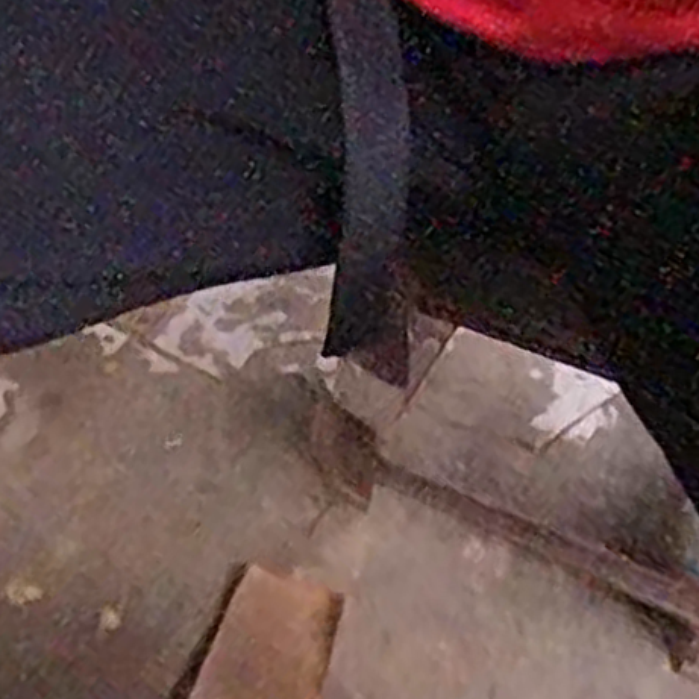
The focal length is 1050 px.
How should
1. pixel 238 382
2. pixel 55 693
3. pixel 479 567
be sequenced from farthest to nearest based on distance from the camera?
pixel 238 382 → pixel 479 567 → pixel 55 693

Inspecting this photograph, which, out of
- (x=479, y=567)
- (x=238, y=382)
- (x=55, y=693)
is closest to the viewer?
(x=55, y=693)

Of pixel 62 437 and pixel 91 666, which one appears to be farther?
pixel 62 437

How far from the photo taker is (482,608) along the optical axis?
69.8cm

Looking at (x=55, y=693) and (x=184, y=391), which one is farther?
(x=184, y=391)

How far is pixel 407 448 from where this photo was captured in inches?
29.74

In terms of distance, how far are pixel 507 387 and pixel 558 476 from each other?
0.077 m

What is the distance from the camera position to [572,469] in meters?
0.750

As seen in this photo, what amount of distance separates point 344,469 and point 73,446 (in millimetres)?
195

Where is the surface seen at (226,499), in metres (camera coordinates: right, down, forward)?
(-0.086, 0.104, 0.732)

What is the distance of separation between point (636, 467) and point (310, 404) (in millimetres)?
229

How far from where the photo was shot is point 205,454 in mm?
751

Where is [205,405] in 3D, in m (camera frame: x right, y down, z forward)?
(-0.106, 0.042, 0.773)

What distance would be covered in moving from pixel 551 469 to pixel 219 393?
243mm

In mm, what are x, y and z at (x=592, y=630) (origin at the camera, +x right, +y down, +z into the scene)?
(153, 178, 694)

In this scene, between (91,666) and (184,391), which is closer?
(91,666)

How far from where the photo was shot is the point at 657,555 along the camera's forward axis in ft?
2.320

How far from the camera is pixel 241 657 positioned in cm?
66.2

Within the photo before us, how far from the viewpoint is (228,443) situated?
756 mm

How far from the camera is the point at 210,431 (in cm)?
76.2

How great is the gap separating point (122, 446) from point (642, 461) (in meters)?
0.364

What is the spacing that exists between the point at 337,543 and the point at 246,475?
0.083m

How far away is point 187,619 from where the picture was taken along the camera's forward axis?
0.680m
